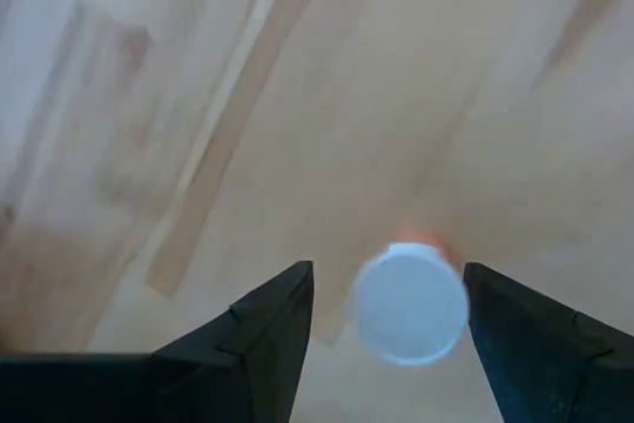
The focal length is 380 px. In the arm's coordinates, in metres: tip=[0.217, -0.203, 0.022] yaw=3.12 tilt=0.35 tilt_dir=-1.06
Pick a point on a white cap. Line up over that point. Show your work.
White cap: pixel (411, 306)
Going straight down, the gripper lands at: (395, 281)
Offset right in the image ≈ 0.006 m
Offset up in the image ≈ -0.002 m
Image right, in the arm's axes = (cos(yaw), sin(yaw)) = (cos(3.12), sin(3.12)) = (-1.000, 0.022)
Image up, in the arm's axes = (-sin(yaw), cos(yaw)) = (-0.022, -1.000)
Move = offset right · image right + offset up · image up = 0.006 · (-1.000, 0.022) + (-0.002) · (-0.022, -1.000) = (-0.006, 0.002) m
Goal = tip + move = (0.217, -0.203) + (-0.006, 0.002) = (0.211, -0.201) m
Length of the move = √((-0.006)² + 0.002²) = 0.006 m
Lined up before the move (within 0.02 m)? 0.006 < 0.02, so yes
